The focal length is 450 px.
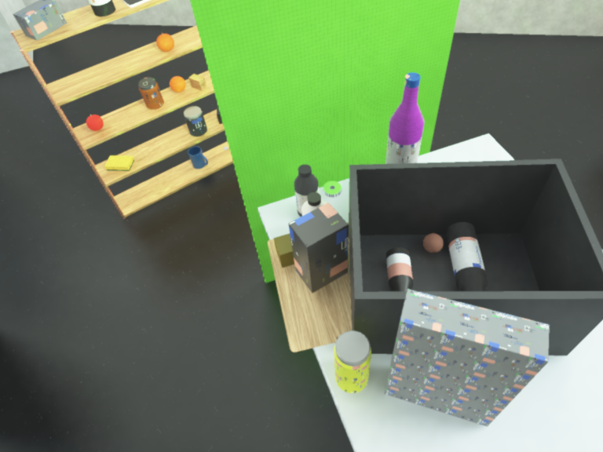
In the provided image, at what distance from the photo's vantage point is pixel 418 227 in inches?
40.40

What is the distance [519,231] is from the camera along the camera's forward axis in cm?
102.4

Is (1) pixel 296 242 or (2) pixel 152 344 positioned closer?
(1) pixel 296 242

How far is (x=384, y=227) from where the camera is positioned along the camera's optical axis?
1029 millimetres

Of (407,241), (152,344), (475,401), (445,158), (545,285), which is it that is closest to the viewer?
(475,401)

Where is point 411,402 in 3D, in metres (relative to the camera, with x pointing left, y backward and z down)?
(-0.198, -0.819, 0.319)

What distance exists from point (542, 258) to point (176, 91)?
1.627m

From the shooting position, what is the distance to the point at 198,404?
159.5cm

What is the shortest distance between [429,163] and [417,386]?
0.414 m

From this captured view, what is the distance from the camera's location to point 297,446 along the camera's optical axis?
1489 mm

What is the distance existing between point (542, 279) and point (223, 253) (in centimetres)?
136.0

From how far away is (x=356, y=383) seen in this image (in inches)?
31.15

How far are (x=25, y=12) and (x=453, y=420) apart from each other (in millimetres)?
1710

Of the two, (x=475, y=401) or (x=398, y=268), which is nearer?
(x=475, y=401)

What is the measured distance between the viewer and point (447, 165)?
0.874 metres

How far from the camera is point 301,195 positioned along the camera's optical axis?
103.8cm

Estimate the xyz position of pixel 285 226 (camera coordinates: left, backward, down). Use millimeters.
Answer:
(39, -1094, 1)
